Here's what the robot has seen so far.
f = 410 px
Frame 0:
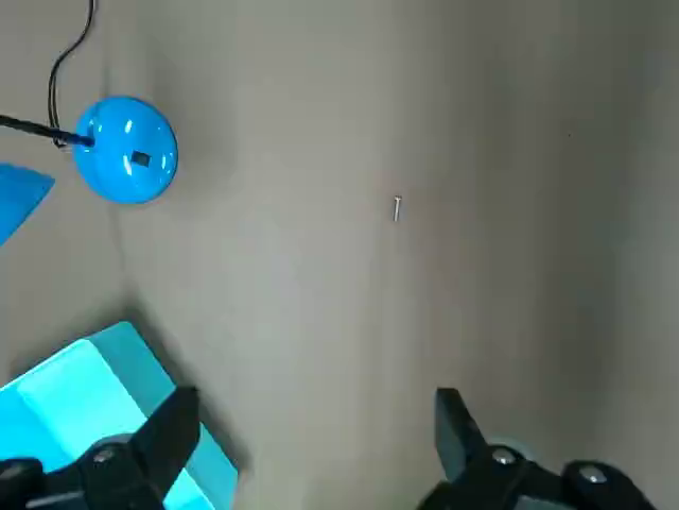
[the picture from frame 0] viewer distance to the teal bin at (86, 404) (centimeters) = 62.4
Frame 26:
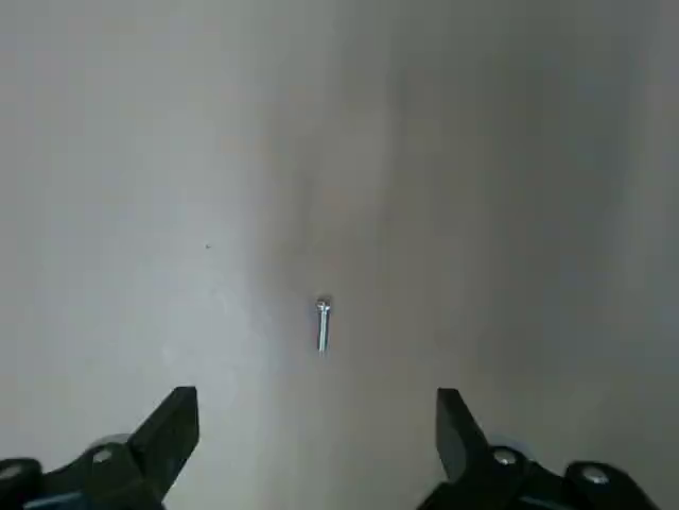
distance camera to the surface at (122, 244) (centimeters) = 25.4
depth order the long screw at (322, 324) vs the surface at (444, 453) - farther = long screw at (322, 324)
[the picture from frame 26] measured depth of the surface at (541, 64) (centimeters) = 23.8
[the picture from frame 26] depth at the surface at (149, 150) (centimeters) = 24.3
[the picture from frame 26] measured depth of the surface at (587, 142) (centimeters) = 24.7
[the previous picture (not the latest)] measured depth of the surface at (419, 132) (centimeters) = 54.7
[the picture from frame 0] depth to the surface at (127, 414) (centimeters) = 62.6
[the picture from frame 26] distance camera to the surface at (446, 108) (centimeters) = 24.2
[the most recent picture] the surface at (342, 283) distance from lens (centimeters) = 26.2
